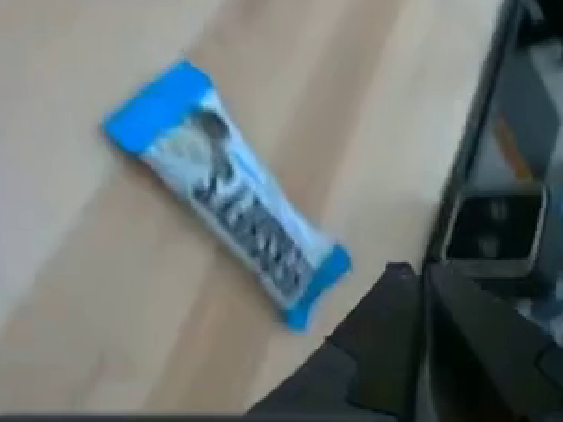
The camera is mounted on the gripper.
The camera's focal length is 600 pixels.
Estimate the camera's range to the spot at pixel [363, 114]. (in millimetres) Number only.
246
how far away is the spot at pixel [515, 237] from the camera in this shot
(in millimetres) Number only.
239
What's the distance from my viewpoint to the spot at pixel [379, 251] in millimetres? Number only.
247
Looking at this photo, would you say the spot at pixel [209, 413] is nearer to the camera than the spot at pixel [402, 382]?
no
